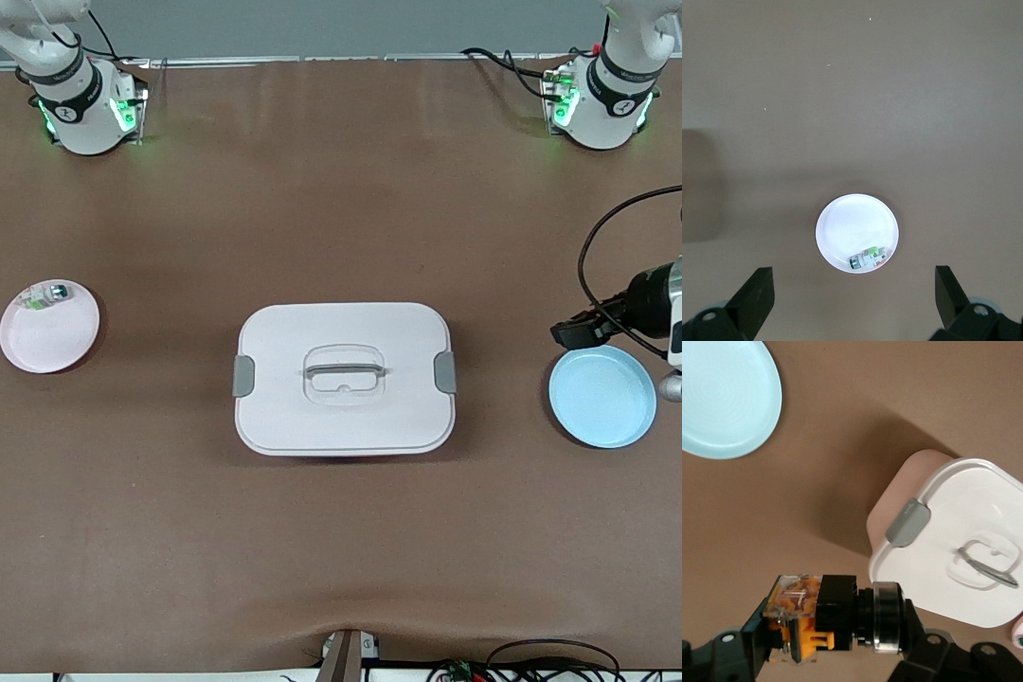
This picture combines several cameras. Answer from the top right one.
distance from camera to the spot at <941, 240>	61.4 centimetres
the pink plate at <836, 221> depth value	61.9 centimetres
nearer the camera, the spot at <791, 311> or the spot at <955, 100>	the spot at <955, 100>
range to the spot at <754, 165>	62.5 centimetres
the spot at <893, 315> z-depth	64.5 centimetres
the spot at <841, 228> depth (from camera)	62.0 centimetres
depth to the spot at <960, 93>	57.2 centimetres
